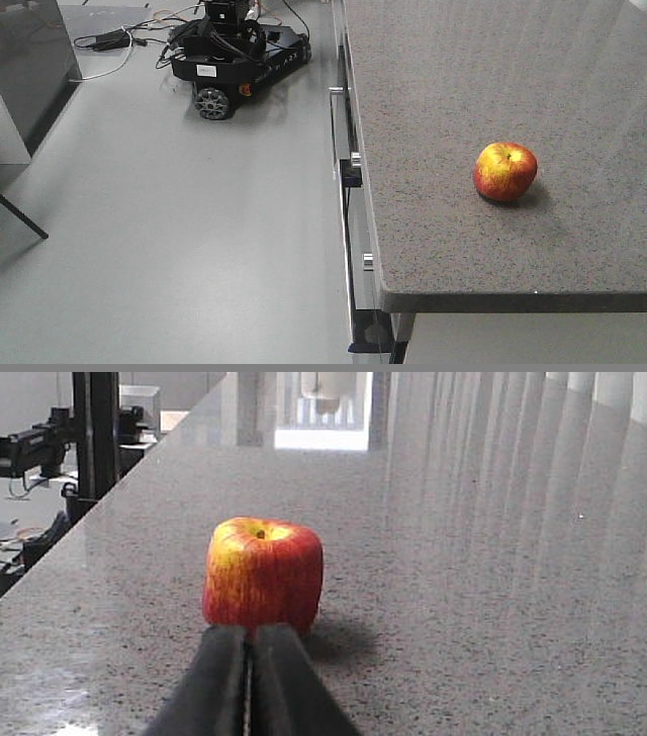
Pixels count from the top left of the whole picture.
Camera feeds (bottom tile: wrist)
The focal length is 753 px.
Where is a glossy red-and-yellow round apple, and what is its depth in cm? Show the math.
Location: (262, 576)
Endpoints: (205, 572), (322, 583)
Size in pixels = √((322 - 205)² + (583 - 572)²) = 118 px
Real size ≈ 6.3 cm
Distance from the camera = focal length × real size / size in pixels = 753 × 6.3 / 118 = 40.2 cm
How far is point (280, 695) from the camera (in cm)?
9.6
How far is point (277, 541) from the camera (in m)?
0.400
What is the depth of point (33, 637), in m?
0.427
